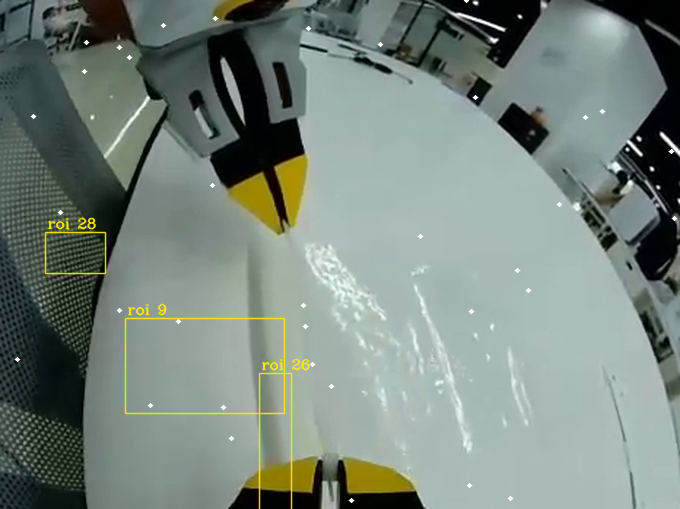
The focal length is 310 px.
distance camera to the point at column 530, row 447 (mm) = 185
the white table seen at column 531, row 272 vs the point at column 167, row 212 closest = point at column 167, row 212
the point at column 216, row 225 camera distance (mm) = 215
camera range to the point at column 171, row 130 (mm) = 134
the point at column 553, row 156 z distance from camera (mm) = 1769
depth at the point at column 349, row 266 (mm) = 236
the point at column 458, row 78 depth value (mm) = 3919
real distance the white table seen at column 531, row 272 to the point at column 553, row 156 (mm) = 2055
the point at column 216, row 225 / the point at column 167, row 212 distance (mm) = 42
